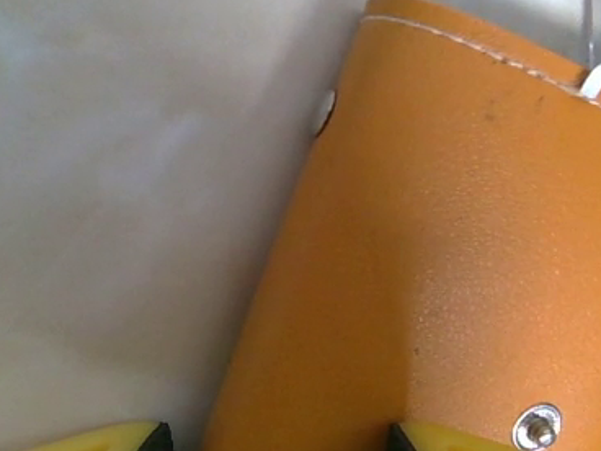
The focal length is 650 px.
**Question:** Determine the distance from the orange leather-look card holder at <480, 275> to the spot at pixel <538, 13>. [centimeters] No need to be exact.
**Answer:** That's roughly 4 cm.

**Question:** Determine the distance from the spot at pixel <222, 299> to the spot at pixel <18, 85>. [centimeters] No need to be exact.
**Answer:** That's roughly 4 cm.

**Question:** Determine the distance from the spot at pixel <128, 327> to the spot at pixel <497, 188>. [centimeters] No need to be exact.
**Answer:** That's roughly 5 cm.

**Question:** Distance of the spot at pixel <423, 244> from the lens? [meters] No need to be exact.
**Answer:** 0.09 m, roughly.

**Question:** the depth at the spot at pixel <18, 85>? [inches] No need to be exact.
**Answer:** That's 3 in.

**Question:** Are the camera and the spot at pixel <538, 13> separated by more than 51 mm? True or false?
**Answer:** true

